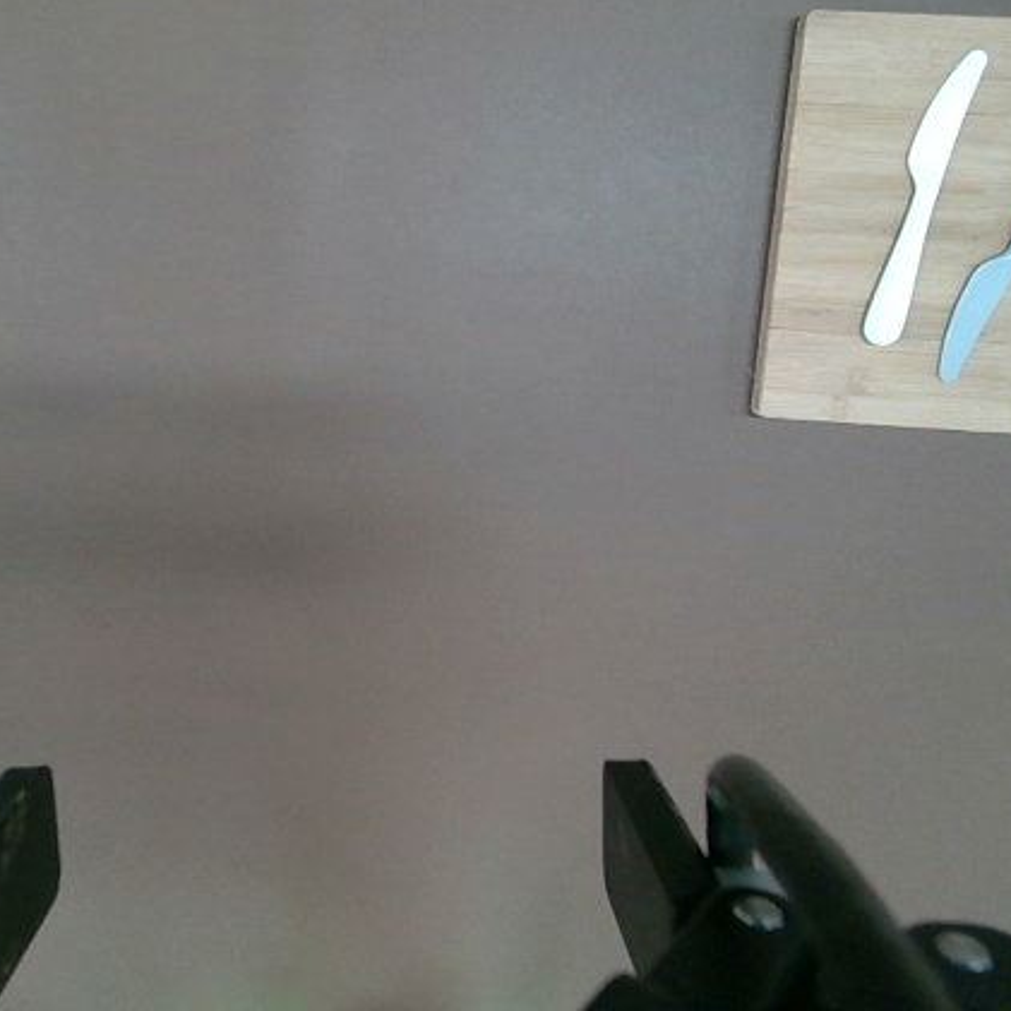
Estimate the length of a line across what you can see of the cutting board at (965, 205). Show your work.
True size ~ 24.1 cm
Endpoints: (952, 429), (976, 17)
Apparent size = sqrt((976 - 952)**2 + (429 - 17)**2) = 413 px
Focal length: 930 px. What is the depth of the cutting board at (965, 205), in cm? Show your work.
Distance from the camera = focal length * true size / apparent size = 930 * 24.1 / 413 = 54.3 cm
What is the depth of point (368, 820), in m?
0.644
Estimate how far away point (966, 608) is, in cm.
59.9
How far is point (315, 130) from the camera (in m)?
0.572
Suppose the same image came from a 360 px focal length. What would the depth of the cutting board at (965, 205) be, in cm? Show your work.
Distance from the camera = focal length * true size / apparent size = 360 * 24.1 / 413 = 21.0 cm
